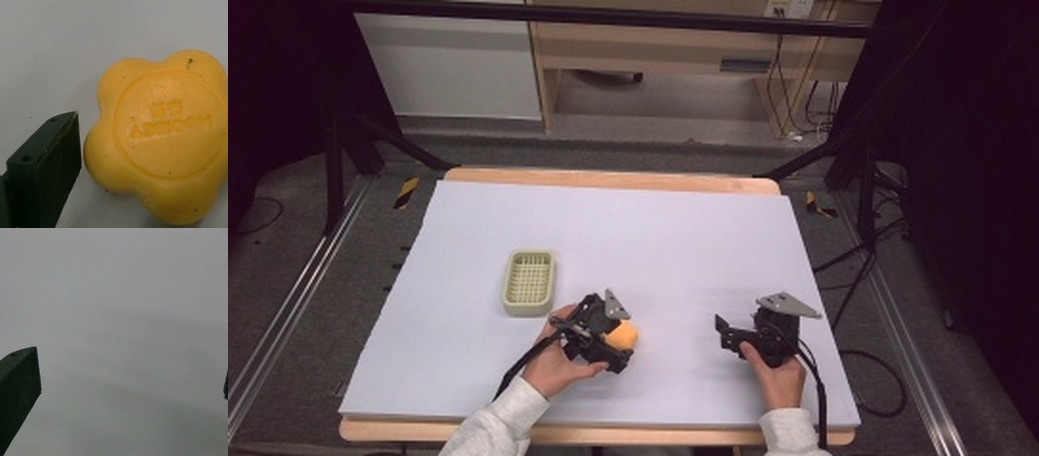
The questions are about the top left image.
The depth at the surface at (209, 172) is 8.0 cm.
Ranking the yellow soap at (173, 136) and the surface at (204, 0) by depth, the farther comes out as the surface at (204, 0).
In terms of distance to the camera, between the surface at (34, 91) and the surface at (182, 86) the larger belongs to the surface at (34, 91).
The surface at (47, 146) sits 7.3 cm from the camera.
The surface at (39, 180) sits 6.6 cm from the camera.
